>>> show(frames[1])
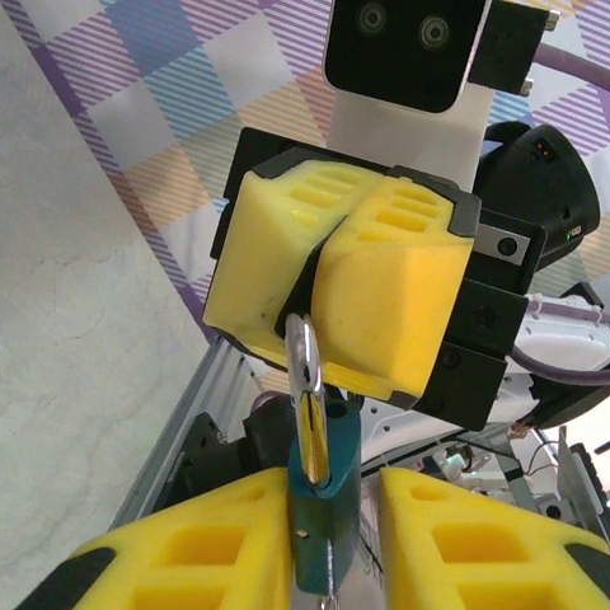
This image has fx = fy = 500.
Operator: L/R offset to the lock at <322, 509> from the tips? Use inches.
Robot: left by 0.1
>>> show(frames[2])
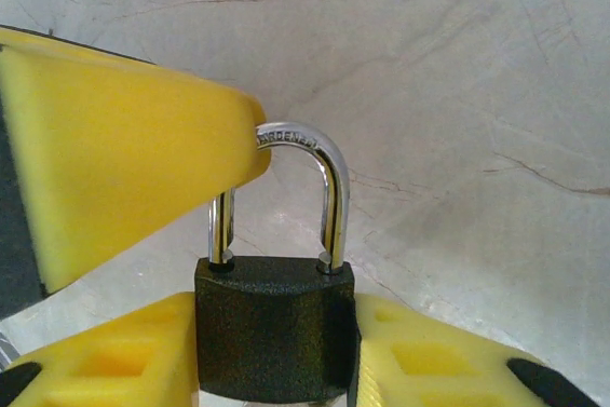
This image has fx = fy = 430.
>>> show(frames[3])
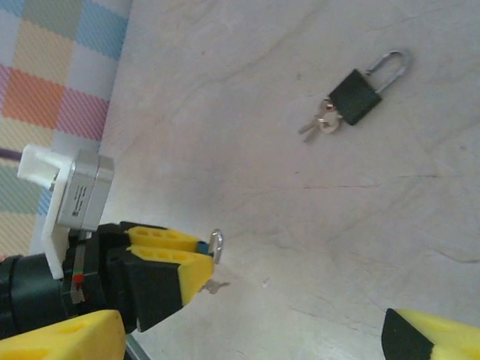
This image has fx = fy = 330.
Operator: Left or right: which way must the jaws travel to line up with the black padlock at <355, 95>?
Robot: right
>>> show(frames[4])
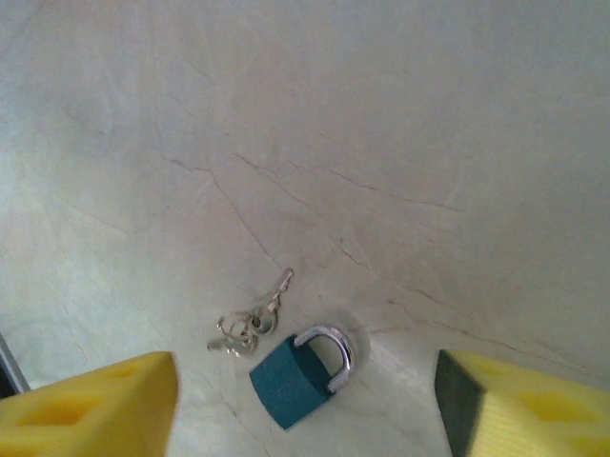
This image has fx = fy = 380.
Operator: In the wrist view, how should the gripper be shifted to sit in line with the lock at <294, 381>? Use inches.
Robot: left by 0.1, down by 1.1
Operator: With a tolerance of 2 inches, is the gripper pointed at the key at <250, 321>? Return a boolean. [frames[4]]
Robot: true
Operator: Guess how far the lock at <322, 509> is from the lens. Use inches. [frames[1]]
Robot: 3.0
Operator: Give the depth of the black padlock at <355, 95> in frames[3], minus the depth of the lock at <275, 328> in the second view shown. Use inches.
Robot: 6.3
